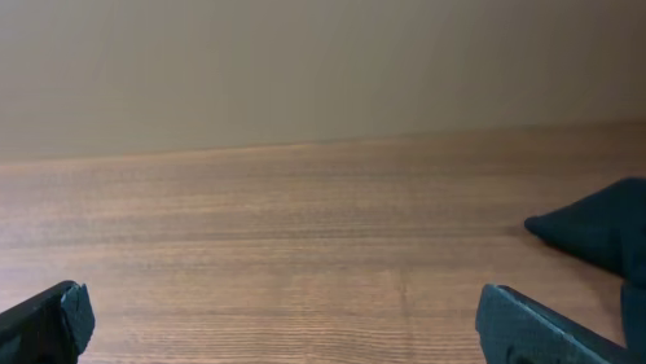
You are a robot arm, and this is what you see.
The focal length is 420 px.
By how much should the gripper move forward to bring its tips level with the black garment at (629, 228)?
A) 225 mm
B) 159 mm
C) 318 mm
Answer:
A
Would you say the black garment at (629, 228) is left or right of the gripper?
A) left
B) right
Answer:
B
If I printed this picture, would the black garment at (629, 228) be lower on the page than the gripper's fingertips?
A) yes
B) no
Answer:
B
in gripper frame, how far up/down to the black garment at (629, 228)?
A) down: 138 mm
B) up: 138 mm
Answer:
A
